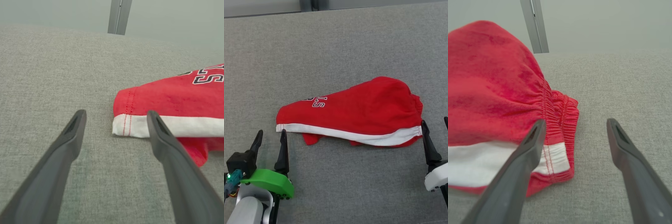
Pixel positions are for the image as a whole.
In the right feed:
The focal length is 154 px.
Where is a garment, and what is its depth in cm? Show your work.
Pixel: (464, 99)
Opposite edges: (468, 191), (482, 20)
Size in pixels = sqrt((482 - 468)**2 + (191 - 20)**2) = 172 px
True size ~ 13.3 cm
Depth = focal length * true size / size in pixels = 154 * 13.3 / 172 = 11.9 cm
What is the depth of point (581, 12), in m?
0.56
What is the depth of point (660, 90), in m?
0.21
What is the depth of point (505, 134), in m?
0.11
